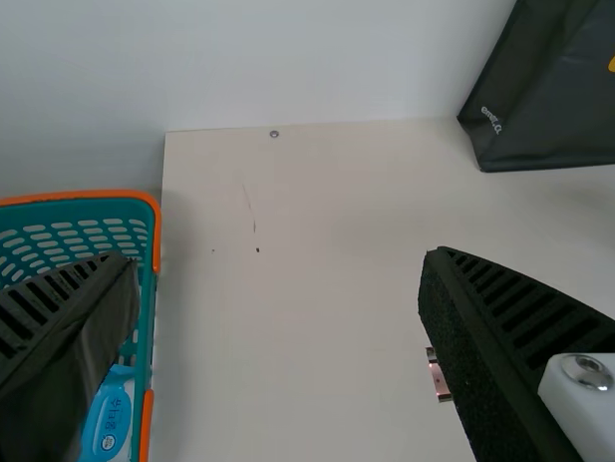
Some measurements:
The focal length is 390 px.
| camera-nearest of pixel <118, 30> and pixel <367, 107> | pixel <118, 30> |
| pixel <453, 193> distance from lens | 57.9 cm |
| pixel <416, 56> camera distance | 55.1 cm |
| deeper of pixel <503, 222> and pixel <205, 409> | pixel <503, 222> |
